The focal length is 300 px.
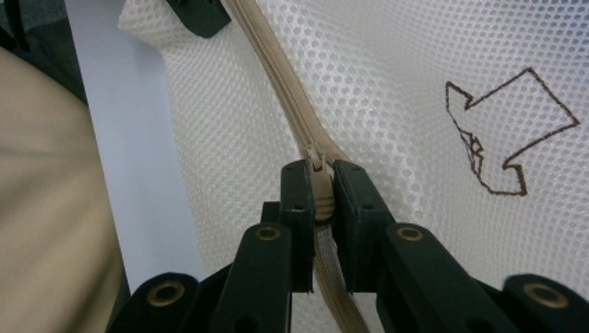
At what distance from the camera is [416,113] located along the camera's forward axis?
12.2 centimetres

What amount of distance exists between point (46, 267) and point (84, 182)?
0.056 metres

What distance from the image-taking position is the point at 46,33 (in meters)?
0.265

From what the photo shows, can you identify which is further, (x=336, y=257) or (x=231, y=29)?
(x=231, y=29)

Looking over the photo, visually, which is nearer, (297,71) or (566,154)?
(297,71)

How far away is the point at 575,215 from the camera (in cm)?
13.6

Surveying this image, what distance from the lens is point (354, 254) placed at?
0.244 feet

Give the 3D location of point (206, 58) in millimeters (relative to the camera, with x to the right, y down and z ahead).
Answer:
(-47, -58, 162)

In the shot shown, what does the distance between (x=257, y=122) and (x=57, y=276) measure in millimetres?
164

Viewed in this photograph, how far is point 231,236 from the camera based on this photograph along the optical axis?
13.0 centimetres

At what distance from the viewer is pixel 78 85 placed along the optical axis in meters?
0.241

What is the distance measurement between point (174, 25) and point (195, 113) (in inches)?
1.95

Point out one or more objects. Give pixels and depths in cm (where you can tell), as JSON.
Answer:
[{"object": "zipper", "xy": [278, 77], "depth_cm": 11.2}, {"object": "mesh bag", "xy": [403, 77]}, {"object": "brown outline drawing", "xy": [507, 131], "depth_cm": 15.0}]

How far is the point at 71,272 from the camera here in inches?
7.34

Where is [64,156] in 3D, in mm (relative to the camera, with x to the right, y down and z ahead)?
(-160, -7, 209)

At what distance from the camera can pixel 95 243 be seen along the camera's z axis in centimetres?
19.7

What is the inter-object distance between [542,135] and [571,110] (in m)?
0.018

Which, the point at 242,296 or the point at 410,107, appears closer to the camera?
the point at 242,296
